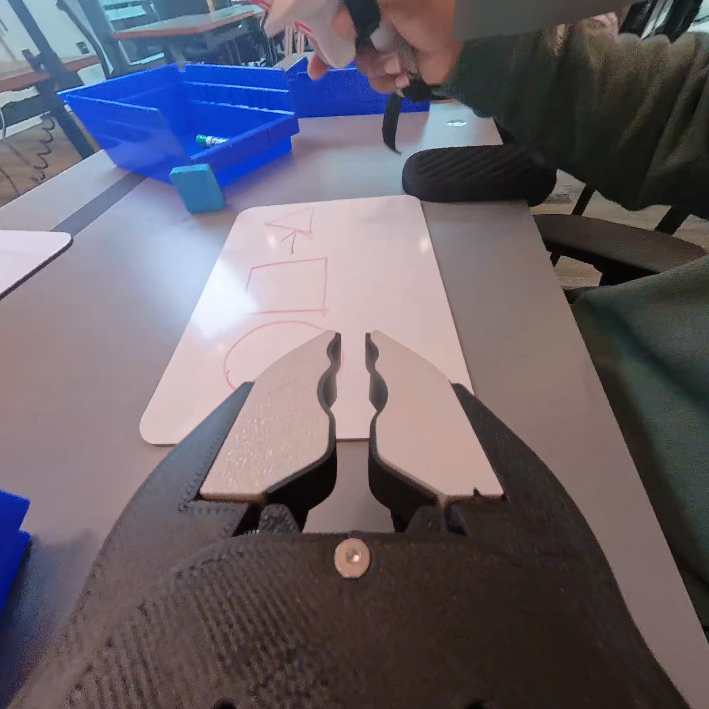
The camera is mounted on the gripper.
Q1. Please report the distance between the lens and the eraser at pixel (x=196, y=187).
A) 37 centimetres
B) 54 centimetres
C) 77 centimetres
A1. A) 37 centimetres

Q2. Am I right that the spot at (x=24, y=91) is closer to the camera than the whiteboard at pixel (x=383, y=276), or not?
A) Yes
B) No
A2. B) No

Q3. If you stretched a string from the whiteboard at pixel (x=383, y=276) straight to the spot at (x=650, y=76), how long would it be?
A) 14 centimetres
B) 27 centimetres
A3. B) 27 centimetres

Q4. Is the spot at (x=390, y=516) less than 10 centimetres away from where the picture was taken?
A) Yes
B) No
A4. B) No

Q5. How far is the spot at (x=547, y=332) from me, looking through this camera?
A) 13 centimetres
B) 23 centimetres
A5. B) 23 centimetres

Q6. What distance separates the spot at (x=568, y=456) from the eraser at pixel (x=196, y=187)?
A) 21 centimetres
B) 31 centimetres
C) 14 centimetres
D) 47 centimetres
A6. D) 47 centimetres

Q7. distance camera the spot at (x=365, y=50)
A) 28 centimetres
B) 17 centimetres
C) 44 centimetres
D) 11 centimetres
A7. A) 28 centimetres

